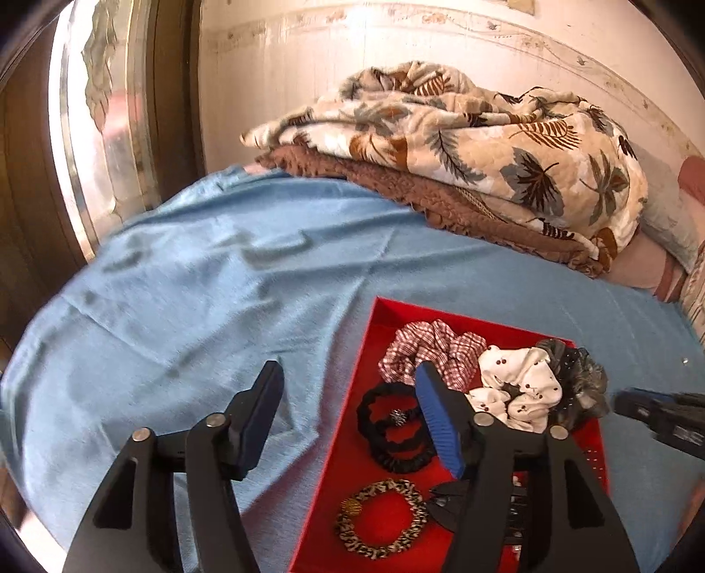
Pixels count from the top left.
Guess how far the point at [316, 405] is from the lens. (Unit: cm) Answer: Maybe 20cm.
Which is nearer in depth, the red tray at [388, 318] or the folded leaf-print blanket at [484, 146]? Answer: Closer: the red tray
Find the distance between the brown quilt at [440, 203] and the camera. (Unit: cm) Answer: Close to 47cm.
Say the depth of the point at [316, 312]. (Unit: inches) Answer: 11in from the camera.
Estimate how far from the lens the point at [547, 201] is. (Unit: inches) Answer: About 14in.
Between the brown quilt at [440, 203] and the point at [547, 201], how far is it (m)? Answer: They're about 0.21m apart.
